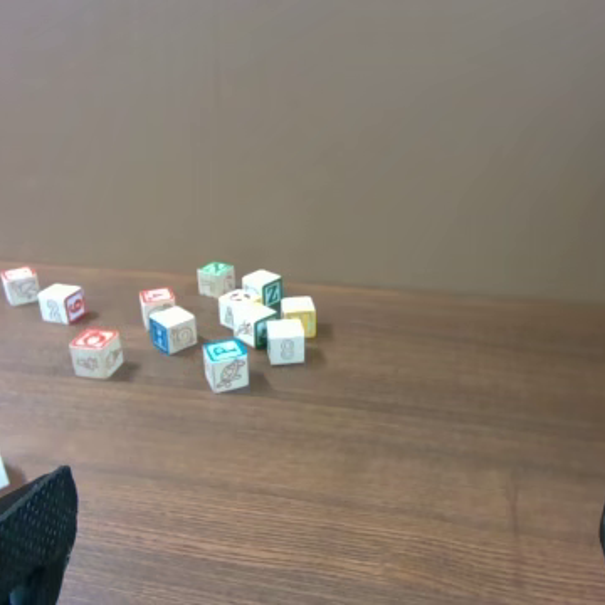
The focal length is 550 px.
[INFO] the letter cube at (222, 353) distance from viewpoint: 43.1 cm
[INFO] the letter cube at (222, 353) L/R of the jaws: left
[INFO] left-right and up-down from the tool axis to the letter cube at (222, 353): 9.4 cm left, then 14.6 cm down
